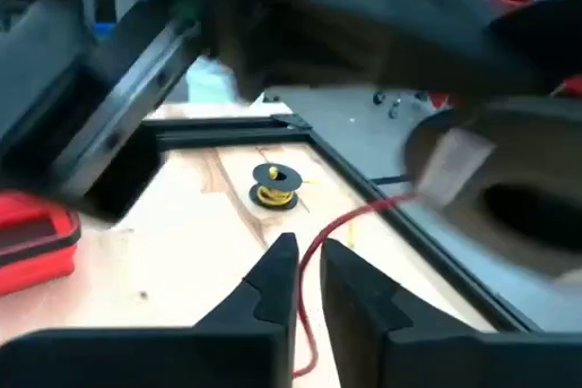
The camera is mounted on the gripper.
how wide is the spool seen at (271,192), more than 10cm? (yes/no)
no
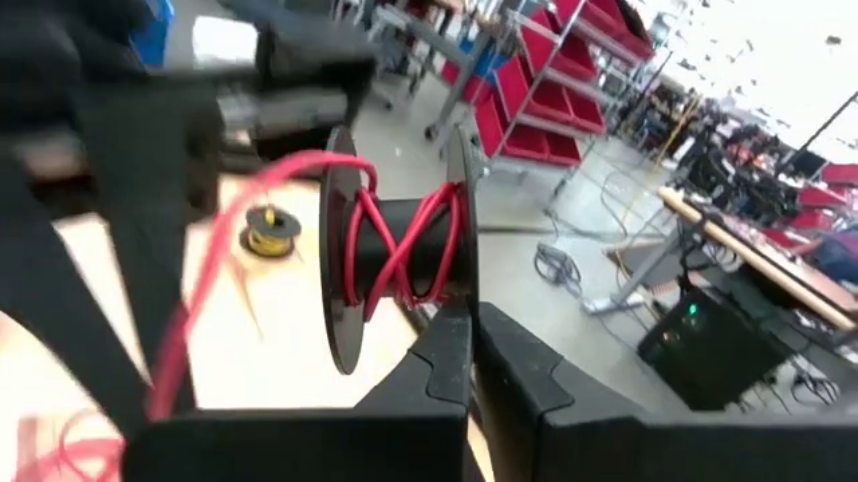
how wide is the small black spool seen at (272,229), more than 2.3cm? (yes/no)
yes
